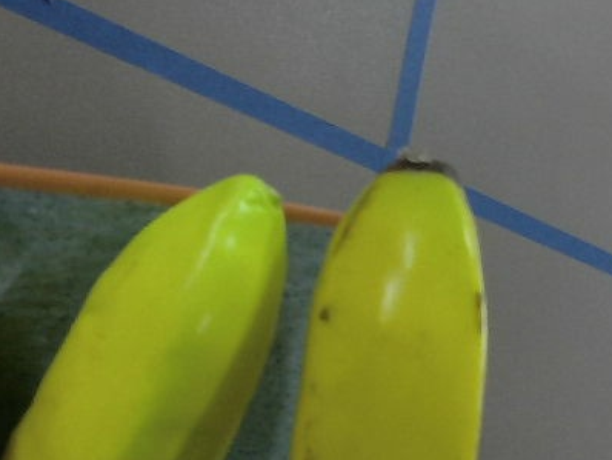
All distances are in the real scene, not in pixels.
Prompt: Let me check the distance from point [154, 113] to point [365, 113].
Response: 0.083 metres

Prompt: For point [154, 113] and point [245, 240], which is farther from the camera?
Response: point [154, 113]

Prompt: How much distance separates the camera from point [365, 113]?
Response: 0.265 metres

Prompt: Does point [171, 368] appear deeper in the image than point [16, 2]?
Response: no

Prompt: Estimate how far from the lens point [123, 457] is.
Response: 0.120 metres

